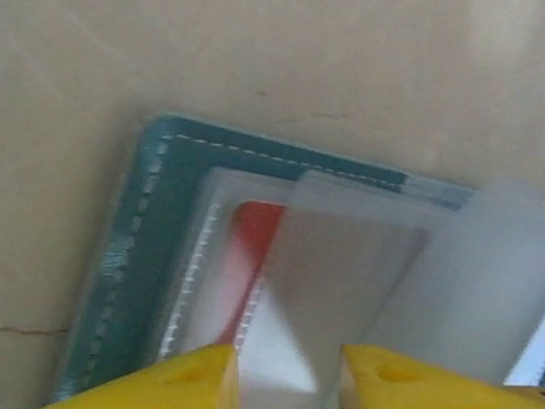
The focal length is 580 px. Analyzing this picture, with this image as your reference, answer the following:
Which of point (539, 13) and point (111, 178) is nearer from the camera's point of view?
point (111, 178)

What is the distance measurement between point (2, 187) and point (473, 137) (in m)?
0.10

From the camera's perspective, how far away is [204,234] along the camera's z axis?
0.317 feet

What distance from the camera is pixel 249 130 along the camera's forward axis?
0.325ft

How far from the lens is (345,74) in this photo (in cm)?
10.6

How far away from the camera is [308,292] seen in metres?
0.11

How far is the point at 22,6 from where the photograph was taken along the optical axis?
73mm

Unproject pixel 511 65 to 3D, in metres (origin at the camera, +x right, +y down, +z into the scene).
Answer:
(0.057, -0.033, 0.134)

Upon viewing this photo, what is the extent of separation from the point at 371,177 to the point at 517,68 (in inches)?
2.03

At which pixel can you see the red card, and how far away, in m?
(257, 237), 0.102 m

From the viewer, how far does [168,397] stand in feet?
0.24

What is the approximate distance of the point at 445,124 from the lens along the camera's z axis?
0.418 ft

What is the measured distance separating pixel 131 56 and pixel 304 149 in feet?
0.12

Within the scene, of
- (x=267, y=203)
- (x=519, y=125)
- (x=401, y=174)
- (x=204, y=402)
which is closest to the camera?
(x=204, y=402)

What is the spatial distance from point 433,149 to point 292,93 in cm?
4.3

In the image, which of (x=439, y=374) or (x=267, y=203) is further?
(x=267, y=203)

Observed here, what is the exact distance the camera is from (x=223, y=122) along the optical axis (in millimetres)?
96

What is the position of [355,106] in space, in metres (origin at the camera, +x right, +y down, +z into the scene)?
(0.016, -0.019, 0.111)
